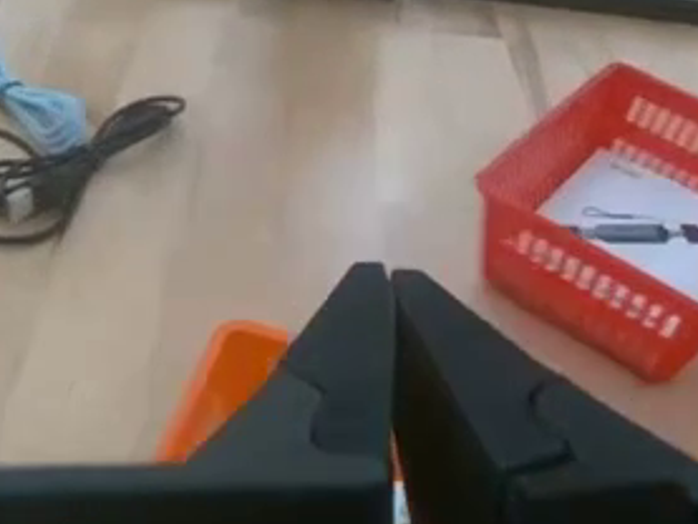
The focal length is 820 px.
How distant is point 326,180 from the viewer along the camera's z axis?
1.378 feet

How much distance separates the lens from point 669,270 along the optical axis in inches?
14.94

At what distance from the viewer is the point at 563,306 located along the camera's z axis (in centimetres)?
35.4

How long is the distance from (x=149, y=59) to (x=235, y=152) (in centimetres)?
10.2

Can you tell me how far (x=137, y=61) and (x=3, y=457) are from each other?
0.27 meters

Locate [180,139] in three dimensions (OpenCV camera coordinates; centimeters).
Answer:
(-8.9, -6.5, 42.6)

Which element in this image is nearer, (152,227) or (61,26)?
(152,227)

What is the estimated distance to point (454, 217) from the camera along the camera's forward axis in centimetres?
41.3

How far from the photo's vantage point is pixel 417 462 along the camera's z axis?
0.09m

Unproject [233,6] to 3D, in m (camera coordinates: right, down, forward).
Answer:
(-0.078, -0.173, 0.540)

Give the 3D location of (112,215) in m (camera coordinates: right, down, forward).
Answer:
(-0.110, -0.022, 0.377)

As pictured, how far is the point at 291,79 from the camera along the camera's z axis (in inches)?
19.10

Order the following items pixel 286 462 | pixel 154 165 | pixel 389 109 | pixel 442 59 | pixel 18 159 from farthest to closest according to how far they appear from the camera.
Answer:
pixel 442 59 > pixel 389 109 > pixel 154 165 > pixel 18 159 > pixel 286 462

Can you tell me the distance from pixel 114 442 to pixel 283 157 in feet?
0.60

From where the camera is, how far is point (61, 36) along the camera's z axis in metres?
0.48

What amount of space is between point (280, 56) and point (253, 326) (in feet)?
0.90

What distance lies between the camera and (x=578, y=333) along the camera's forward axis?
1.176 ft

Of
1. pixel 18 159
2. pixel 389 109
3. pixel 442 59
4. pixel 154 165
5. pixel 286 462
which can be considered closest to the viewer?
pixel 286 462

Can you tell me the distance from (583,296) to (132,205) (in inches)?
8.15

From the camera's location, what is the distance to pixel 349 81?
49.2cm

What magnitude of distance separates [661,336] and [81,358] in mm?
226

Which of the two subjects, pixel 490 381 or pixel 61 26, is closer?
pixel 490 381

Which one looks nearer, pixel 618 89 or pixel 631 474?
pixel 631 474
